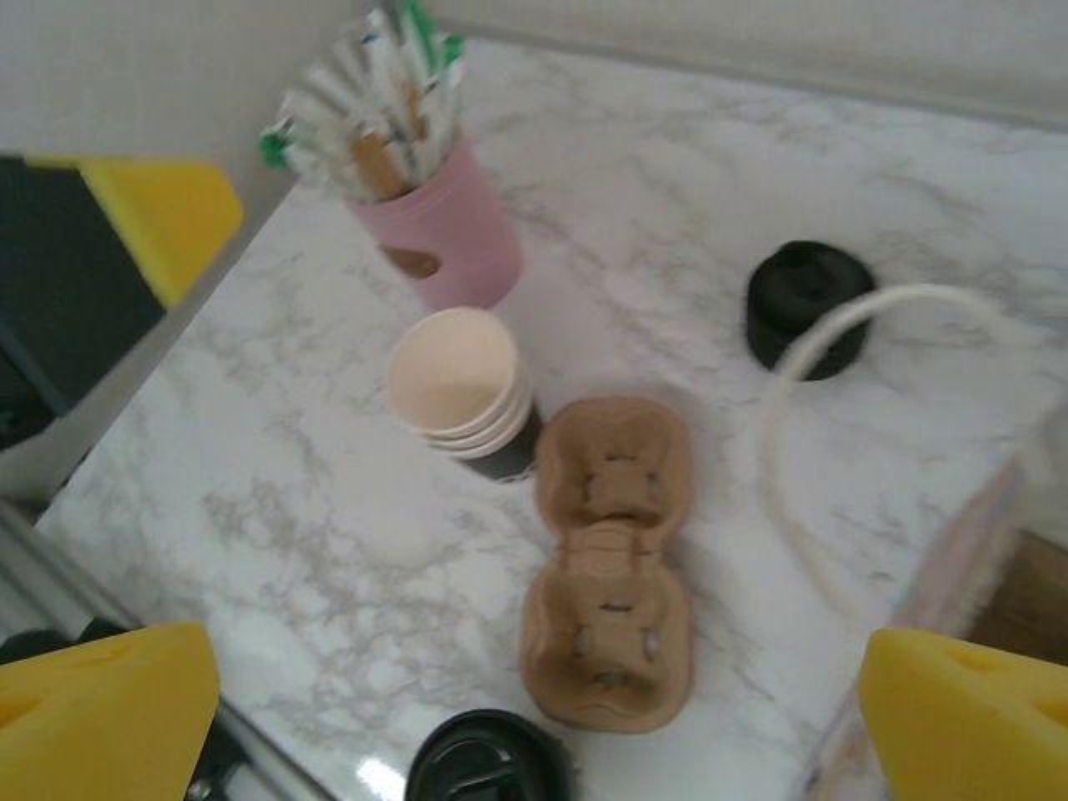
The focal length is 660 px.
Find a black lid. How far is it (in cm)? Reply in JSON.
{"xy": [810, 276], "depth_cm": 45.7}
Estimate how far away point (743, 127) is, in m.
0.606
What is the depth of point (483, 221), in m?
0.529
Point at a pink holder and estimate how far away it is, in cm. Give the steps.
Pixel: (446, 234)
Edges: (398, 268), (498, 207)
Size in the image = √((498 - 398)² + (268 - 207)²) = 117 px
True size ≈ 9.6 cm
Distance from the camera = focal length · true size / size in the image = 660 · 9.6 / 117 = 54.2 cm
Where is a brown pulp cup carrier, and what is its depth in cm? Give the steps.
Pixel: (606, 659)
Edges: (606, 730), (608, 397)
Size in the image = √((608 - 606)² + (730 - 397)²) = 333 px
True size ≈ 21.3 cm
Distance from the camera = focal length · true size / size in the image = 660 · 21.3 / 333 = 42.2 cm
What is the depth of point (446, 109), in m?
0.438
